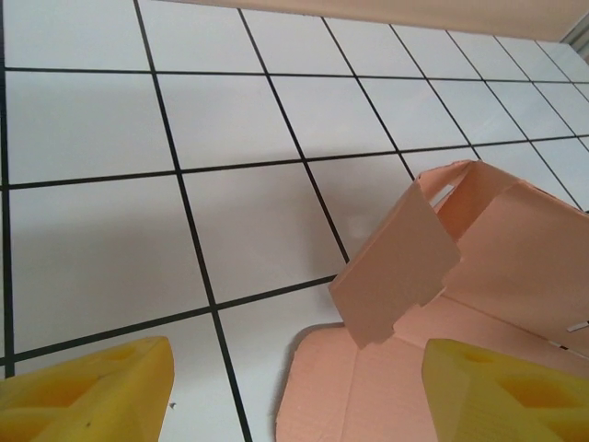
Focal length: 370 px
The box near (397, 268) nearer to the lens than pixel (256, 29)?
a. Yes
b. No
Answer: a
